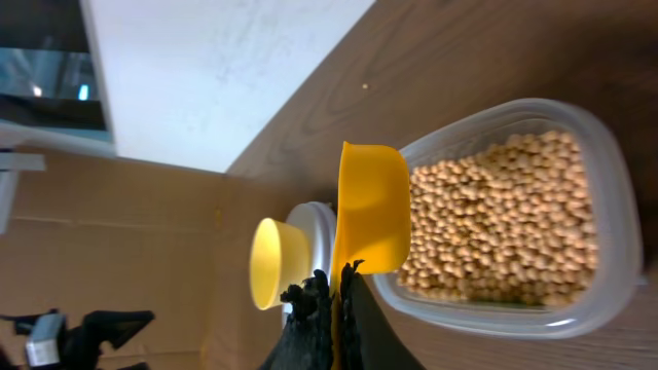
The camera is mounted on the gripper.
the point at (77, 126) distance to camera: 41.2 in
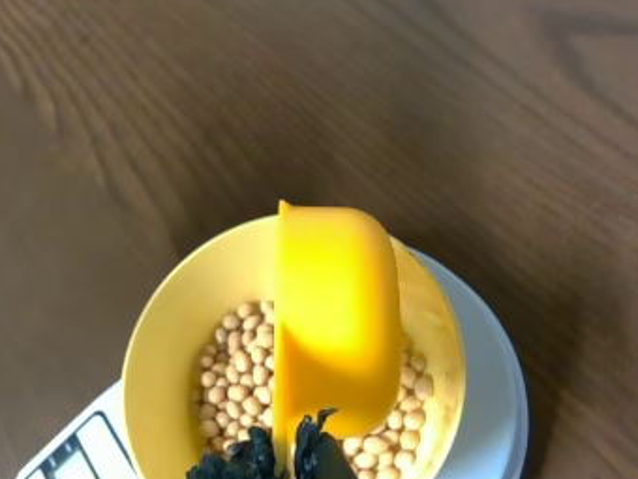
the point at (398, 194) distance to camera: 12.8 in
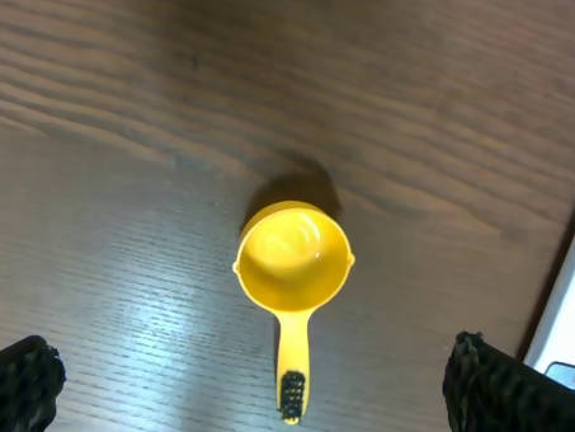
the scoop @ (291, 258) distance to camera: 10.2 in
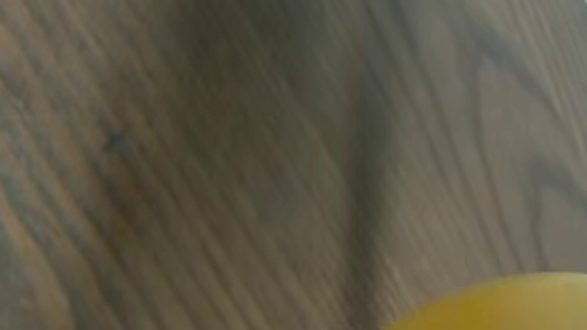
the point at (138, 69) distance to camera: 11.0 in
